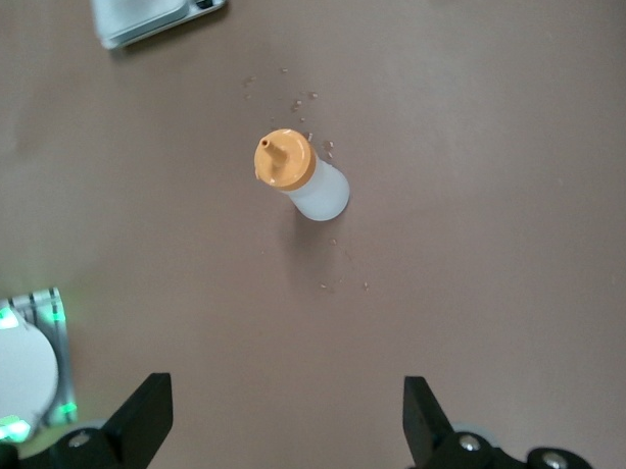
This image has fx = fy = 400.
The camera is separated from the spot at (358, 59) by 51.5 cm.
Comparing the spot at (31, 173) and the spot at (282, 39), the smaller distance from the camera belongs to the spot at (282, 39).
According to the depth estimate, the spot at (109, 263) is 57.6 cm from the camera.
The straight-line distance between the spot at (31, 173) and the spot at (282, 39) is 44.9 cm.
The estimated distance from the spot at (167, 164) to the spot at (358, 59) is 30.2 cm.
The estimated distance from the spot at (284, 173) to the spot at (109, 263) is 36.8 cm.
